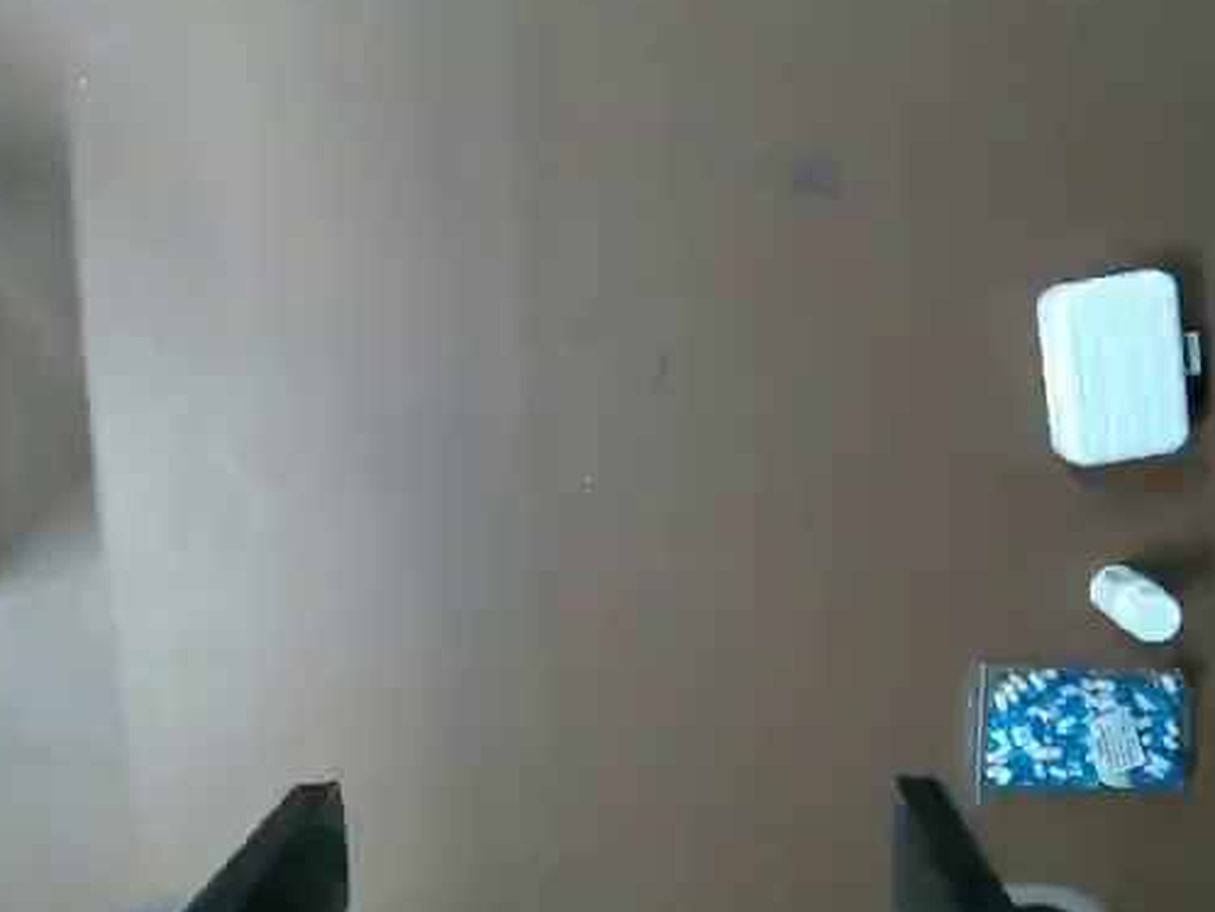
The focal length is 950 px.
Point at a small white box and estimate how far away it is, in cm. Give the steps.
Location: (1111, 342)
Edges: (1105, 276), (1126, 458)
Apparent size = sqrt((1126 - 1105)**2 + (458 - 276)**2) = 183 px
Physical size ~ 10.5 cm
Depth = focal length * physical size / apparent size = 950 * 10.5 / 183 = 54.5 cm
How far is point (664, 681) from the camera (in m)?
0.612
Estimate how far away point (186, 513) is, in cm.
60.1
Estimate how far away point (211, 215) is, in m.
0.570
